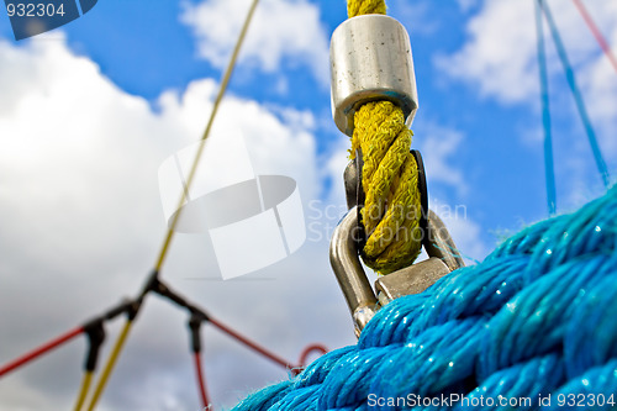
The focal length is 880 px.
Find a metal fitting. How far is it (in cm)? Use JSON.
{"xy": [352, 272], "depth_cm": 37.4}
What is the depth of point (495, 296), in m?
0.27
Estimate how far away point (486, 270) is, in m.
0.27
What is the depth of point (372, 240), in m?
0.38
